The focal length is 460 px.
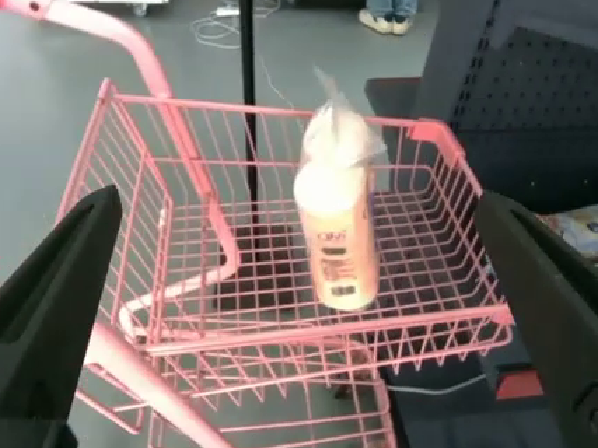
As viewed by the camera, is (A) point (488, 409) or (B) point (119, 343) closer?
(B) point (119, 343)

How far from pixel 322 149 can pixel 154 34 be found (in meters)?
2.084

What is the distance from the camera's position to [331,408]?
1.048 metres

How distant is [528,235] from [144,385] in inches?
14.25

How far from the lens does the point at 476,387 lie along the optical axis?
102.3 centimetres

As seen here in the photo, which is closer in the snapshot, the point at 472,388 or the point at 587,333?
the point at 587,333

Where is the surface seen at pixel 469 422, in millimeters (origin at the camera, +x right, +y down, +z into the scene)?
(347, 405, 976)

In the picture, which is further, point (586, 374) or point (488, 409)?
point (488, 409)

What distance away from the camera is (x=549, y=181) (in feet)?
2.659

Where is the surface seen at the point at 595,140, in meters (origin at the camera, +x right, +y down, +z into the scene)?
(0.464, -0.131, 0.763)

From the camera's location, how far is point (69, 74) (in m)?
1.964

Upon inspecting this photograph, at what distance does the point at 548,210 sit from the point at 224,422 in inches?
30.41

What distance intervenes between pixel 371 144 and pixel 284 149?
1.241 metres

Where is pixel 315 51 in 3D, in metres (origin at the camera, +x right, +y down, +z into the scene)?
(0.077, -0.828, 2.243)

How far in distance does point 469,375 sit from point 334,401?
30.1 centimetres

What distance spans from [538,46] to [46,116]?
5.729 feet

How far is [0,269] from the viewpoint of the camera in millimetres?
1320

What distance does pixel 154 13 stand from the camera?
2.373 m

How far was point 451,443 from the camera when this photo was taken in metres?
0.944

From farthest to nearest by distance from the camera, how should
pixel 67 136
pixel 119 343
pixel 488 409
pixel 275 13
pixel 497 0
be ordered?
pixel 275 13, pixel 67 136, pixel 488 409, pixel 497 0, pixel 119 343

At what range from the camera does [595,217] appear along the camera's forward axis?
69.6cm

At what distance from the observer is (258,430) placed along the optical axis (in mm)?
991

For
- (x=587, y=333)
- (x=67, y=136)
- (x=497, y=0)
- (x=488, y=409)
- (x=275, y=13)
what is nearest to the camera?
(x=587, y=333)
